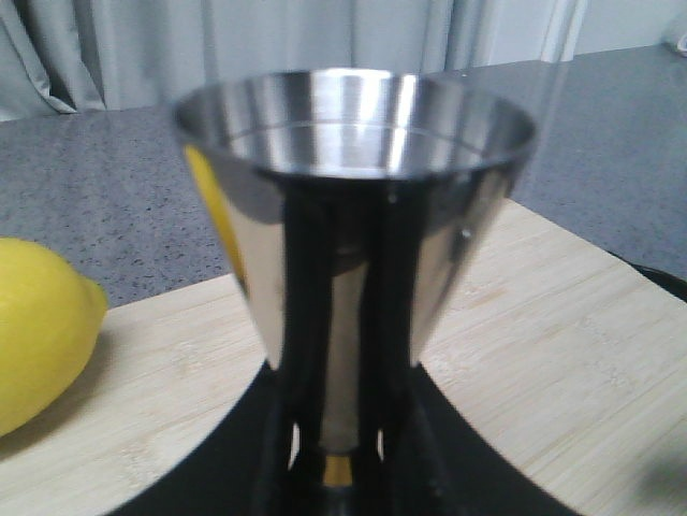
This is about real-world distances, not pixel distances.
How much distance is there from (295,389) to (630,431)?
18.9 centimetres

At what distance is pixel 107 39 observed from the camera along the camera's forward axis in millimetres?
489

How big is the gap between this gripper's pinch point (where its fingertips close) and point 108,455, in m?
0.116

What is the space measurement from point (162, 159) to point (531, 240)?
29.5cm

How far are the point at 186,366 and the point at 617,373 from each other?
0.190 m

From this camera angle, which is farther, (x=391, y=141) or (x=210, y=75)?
(x=210, y=75)

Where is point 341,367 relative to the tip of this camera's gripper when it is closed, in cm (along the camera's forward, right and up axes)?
(-4.4, 0.0, 1.5)

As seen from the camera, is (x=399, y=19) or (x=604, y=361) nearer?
(x=604, y=361)

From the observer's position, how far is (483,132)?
96 mm

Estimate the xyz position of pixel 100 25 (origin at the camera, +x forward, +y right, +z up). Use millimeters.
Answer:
(482, -220, 190)

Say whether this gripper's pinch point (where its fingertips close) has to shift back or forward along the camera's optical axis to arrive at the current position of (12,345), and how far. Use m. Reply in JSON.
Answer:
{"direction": "forward", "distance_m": 0.048}

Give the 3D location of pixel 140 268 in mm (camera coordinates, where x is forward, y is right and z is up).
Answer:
(310, -119, -19)

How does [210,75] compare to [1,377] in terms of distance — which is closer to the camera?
[1,377]

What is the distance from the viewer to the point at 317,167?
0.098 m

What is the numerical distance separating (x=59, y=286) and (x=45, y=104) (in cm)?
38.2

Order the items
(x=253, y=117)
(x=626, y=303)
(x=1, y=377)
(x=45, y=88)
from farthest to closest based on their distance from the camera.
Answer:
(x=45, y=88) → (x=626, y=303) → (x=1, y=377) → (x=253, y=117)

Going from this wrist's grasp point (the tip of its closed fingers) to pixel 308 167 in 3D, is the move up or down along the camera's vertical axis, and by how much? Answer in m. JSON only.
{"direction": "up", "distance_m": 0.046}

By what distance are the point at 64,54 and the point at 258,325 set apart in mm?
490

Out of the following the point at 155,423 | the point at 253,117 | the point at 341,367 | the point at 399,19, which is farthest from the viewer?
the point at 399,19

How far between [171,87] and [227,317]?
388 mm

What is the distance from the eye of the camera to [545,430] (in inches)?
8.28

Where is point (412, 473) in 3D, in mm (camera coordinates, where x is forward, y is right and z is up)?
(70, 9, -31)

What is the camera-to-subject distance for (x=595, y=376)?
0.778 feet

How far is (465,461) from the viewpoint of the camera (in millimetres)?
69

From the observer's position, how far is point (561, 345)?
0.831 ft

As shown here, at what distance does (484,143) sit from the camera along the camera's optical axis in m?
0.096

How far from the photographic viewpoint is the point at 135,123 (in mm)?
502
